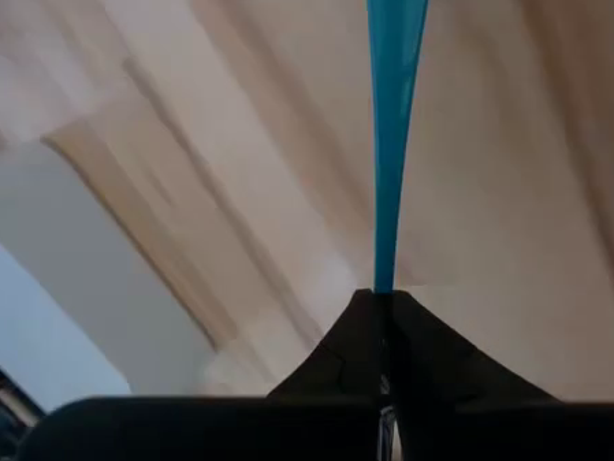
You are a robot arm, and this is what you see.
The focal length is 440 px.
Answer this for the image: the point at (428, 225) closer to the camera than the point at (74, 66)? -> Yes
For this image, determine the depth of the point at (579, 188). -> ~4.4 inches
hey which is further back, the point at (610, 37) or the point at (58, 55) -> The point at (58, 55)
